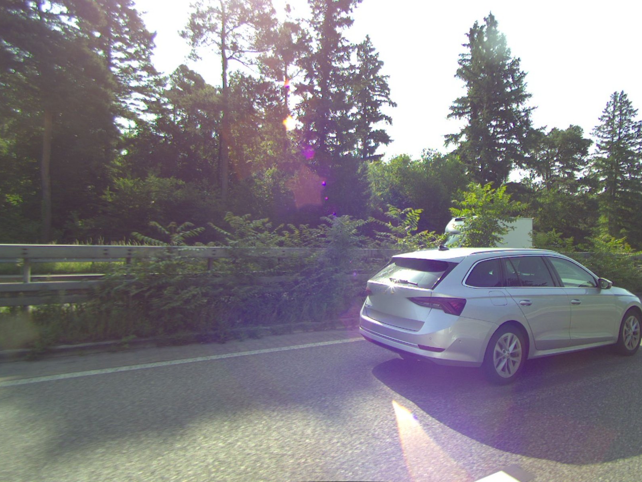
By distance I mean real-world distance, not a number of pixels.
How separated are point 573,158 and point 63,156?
192 feet

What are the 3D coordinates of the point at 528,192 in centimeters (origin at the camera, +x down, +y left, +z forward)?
(-578, -2569, 4743)

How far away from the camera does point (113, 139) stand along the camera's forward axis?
95.6 feet

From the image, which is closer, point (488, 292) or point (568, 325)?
point (488, 292)

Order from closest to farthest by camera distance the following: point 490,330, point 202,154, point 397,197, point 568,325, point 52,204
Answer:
1. point 490,330
2. point 568,325
3. point 52,204
4. point 397,197
5. point 202,154

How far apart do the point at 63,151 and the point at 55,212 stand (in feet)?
22.7

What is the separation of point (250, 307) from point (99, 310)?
154 inches

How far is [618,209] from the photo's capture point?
63.9 meters

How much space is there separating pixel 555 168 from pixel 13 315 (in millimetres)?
71331

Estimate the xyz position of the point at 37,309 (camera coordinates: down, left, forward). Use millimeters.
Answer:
(934, 3978, 5817)

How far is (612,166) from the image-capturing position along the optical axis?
6542 centimetres

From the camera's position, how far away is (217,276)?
6.76 metres

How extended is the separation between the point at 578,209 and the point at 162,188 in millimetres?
49313

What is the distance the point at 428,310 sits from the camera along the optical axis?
3.66m

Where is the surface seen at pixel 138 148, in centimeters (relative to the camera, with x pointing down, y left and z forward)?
(-943, 1924, 4314)

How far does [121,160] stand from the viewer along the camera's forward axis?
42415mm

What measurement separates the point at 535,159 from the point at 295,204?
1198 inches

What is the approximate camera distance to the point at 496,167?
1736 inches

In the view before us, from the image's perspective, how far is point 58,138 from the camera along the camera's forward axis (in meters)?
33.9

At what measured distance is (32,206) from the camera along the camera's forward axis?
31.8 m

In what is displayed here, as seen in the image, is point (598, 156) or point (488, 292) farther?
point (598, 156)

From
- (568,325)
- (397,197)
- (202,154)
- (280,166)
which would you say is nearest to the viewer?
(568,325)

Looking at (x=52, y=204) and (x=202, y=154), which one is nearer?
(x=52, y=204)
